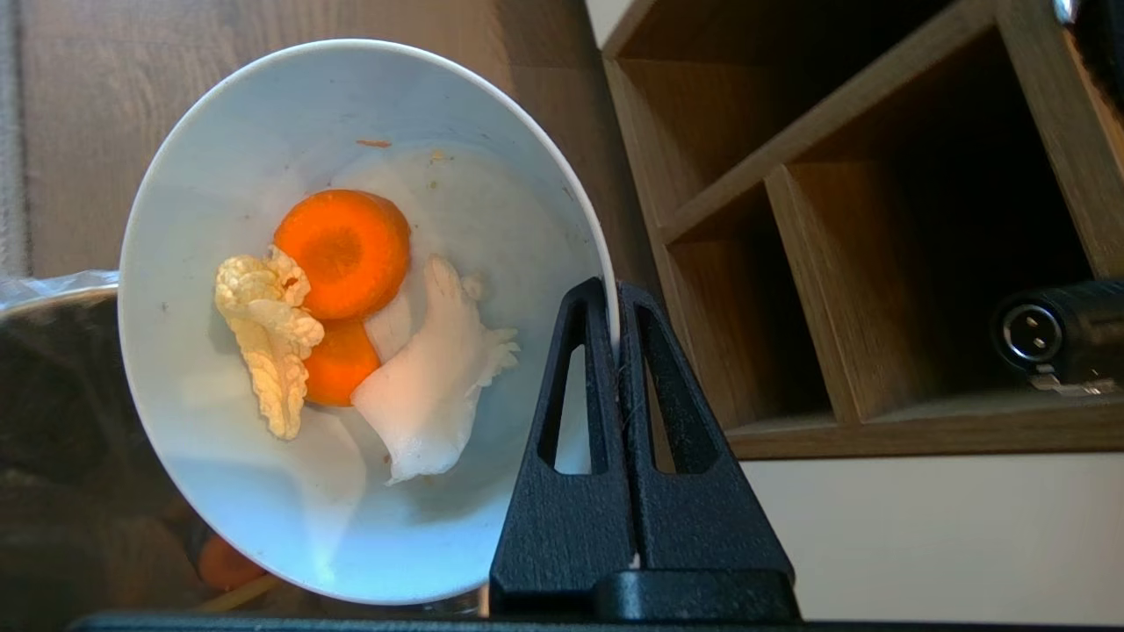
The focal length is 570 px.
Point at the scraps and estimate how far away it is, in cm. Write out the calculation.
Location: (350, 324)
Edge pixels: (261, 260), (471, 433)
Span in the image = sqrt((471 - 261)^2 + (433 - 260)^2) = 272 px
Physical span: about 7.6 cm
Distance from the camera = focal length * physical span / span in the image = 570 * 7.6 / 272 = 15.9 cm
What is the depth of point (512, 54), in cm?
67.5
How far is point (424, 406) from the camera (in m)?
0.16
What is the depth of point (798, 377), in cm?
50.6
